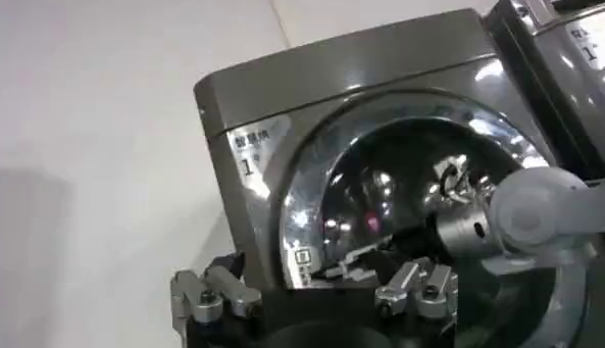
**Question:** Of the two, the point at 24,39 and the point at 427,149, which is closest to the camera?
1) the point at 24,39 2) the point at 427,149
**Answer:** 2

**Question:** What distance is there between the point at 427,149 and the dryer door at 417,204?
1) 11.5 cm 2) 6.9 cm
**Answer:** 1

**Question:** How far from the camera would you say the point at 463,151 is?
1) 68.8 cm 2) 45.5 cm
**Answer:** 1

